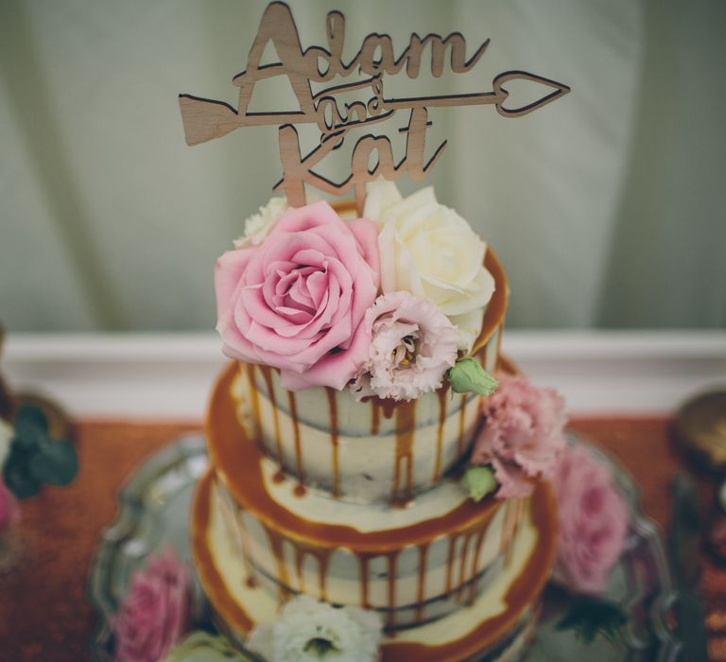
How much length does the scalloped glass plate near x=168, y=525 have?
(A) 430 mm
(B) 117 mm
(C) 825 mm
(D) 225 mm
A
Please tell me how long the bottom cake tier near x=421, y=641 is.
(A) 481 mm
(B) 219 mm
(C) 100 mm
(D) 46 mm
B
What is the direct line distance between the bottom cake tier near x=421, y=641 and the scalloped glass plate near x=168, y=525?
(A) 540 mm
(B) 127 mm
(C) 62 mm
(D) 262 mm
D
